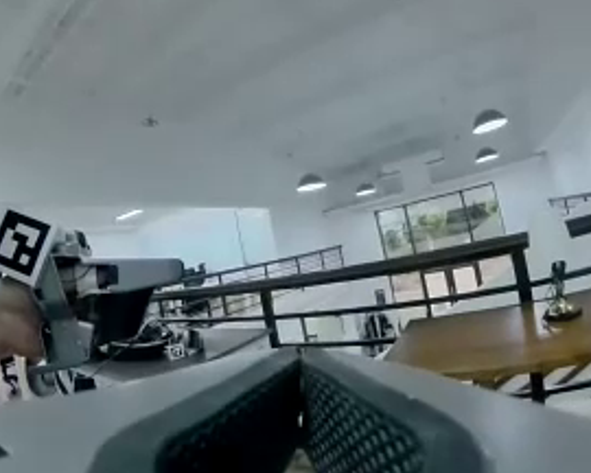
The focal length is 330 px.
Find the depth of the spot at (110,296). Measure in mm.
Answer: roughly 315 mm
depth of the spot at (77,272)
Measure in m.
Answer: roughly 0.287 m
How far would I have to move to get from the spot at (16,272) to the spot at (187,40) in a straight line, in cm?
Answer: roughly 401.5 cm
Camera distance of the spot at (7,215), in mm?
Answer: roughly 263 mm
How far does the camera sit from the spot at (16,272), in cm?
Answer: roughly 25.4 cm
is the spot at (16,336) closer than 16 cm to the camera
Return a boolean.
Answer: false
